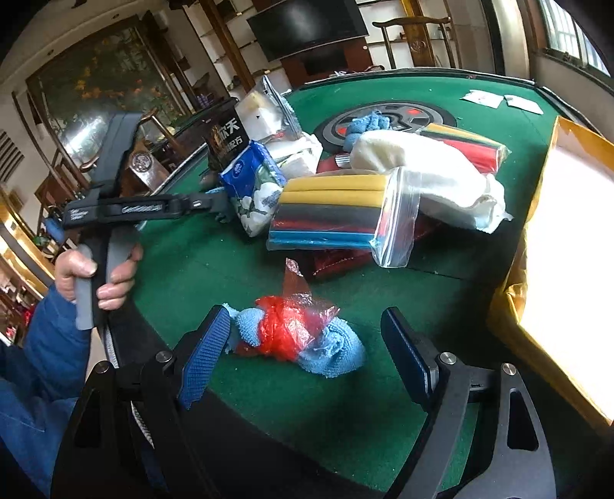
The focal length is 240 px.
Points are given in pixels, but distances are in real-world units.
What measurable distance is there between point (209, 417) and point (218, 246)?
0.168 metres

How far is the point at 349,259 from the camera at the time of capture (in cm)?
15.9

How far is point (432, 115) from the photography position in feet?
0.918

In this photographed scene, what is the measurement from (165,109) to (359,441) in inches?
145.69

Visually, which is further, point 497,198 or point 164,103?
point 164,103

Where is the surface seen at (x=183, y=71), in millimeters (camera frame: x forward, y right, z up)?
(2394, -1772, 2635)

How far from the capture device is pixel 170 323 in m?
0.190

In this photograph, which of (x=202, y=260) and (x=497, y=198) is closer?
(x=497, y=198)

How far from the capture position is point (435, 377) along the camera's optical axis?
6.2 cm

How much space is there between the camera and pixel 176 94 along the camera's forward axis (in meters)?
2.486

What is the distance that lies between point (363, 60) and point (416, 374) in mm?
2671

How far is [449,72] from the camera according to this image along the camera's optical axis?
1.381 ft

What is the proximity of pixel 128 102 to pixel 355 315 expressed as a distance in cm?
357.6

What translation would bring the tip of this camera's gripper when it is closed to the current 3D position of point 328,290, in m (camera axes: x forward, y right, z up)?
(0.029, 0.015, 0.010)

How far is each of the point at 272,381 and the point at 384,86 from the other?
0.619m

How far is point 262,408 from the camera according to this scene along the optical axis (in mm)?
118

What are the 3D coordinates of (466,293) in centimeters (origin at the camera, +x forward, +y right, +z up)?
(11.9, 10.0, -2.6)

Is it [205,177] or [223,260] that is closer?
[223,260]

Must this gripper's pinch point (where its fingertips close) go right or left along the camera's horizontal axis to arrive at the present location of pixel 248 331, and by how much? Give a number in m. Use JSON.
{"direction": "left", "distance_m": 0.030}

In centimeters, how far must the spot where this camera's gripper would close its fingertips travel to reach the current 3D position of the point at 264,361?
4.5

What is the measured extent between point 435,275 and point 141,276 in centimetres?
33.4

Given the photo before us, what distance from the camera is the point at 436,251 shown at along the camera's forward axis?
145 mm

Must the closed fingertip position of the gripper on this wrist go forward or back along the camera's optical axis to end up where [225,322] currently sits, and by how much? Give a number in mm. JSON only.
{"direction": "back", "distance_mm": 21}

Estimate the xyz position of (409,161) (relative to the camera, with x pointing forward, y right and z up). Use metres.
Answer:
(0.133, 0.067, 0.057)

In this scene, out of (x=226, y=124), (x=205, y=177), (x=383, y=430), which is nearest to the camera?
(x=383, y=430)

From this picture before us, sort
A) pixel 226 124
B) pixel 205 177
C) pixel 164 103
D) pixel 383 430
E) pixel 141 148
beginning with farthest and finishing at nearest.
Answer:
pixel 164 103 → pixel 141 148 → pixel 205 177 → pixel 226 124 → pixel 383 430

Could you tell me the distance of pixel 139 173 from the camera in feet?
2.535
